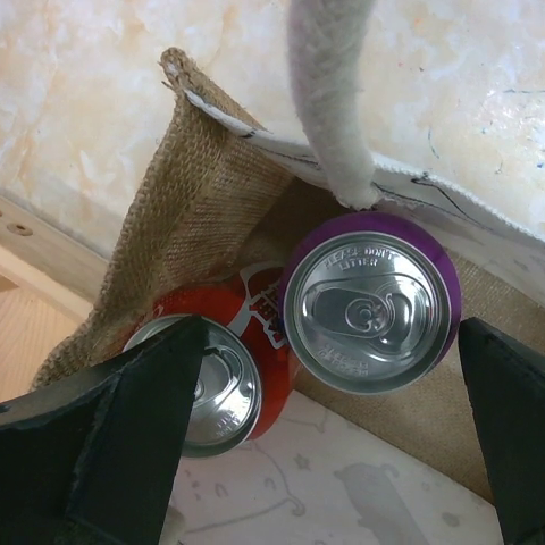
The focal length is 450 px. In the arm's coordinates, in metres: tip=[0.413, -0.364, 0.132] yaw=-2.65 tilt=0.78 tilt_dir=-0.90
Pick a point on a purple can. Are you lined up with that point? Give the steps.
Purple can: pixel (369, 310)
Spot straight below the gripper: (332, 330)
Offset right in the image ≈ 0.012 m
Offset up in the image ≈ 0.008 m
Image right, in the arm's axes = (cos(yaw), sin(yaw)) = (cos(-2.65), sin(-2.65)) = (-0.882, -0.472)
Image up, in the arm's axes = (-sin(yaw), cos(yaw)) = (0.472, -0.882)
Move = offset right · image right + offset up · image up = 0.012 · (-0.882, -0.472) + 0.008 · (0.472, -0.882) = (-0.007, -0.013) m
Goal = tip + move = (0.413, -0.364) + (-0.007, -0.013) = (0.406, -0.377) m
Length of the move = √((-0.007)² + (-0.013)²) = 0.015 m
Lined up (within 0.02 m)? 0.015 < 0.02, so yes
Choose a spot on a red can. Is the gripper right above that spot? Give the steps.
Red can: pixel (204, 376)
Spot straight below the gripper: (332, 330)
Offset right in the image ≈ -0.043 m
Offset up in the image ≈ -0.017 m
Image right, in the arm's axes = (cos(yaw), sin(yaw)) = (cos(-2.65), sin(-2.65)) = (-0.882, -0.472)
Image up, in the arm's axes = (-sin(yaw), cos(yaw)) = (0.472, -0.882)
Move = offset right · image right + offset up · image up = -0.043 · (-0.882, -0.472) + (-0.017) · (0.472, -0.882) = (0.030, 0.035) m
Goal = tip + move = (0.413, -0.364) + (0.030, 0.035) = (0.443, -0.329) m
Length of the move = √(0.030² + 0.035²) = 0.046 m
Lined up (within 0.02 m)? 0.046 ≥ 0.02, so no
